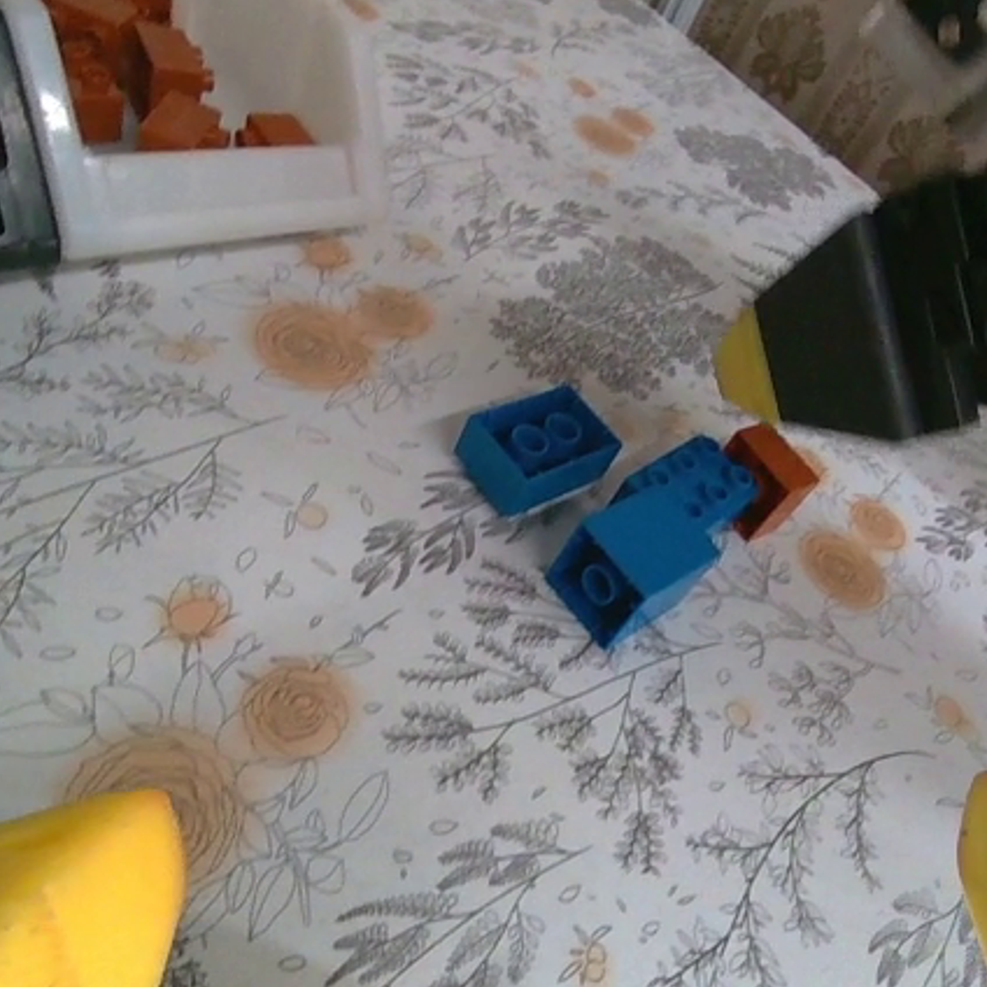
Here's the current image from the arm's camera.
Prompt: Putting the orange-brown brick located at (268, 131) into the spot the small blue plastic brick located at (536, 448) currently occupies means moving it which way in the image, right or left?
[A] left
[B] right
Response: B

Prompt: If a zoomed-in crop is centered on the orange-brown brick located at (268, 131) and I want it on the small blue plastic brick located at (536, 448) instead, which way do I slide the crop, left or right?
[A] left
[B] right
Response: B

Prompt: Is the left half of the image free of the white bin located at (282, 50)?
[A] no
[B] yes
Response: A

